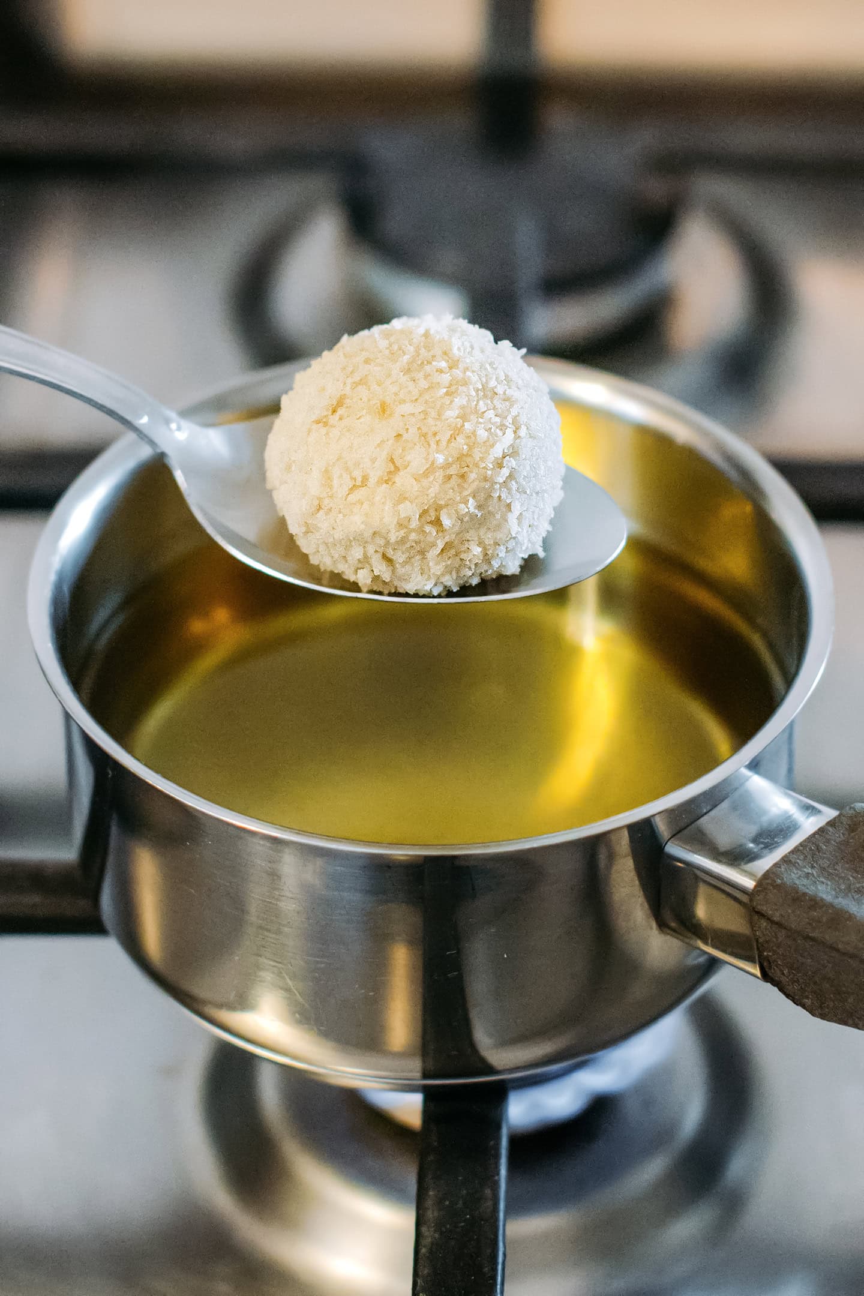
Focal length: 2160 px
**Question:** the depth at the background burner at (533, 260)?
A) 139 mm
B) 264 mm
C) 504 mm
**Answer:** C)

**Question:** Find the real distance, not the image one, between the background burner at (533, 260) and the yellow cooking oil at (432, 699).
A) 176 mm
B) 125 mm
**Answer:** B)

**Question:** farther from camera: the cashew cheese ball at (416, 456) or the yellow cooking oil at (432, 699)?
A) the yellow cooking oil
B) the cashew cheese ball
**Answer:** A)

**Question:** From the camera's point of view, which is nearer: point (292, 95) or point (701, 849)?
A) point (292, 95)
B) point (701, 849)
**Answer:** B)

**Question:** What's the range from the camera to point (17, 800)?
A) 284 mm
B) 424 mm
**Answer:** B)

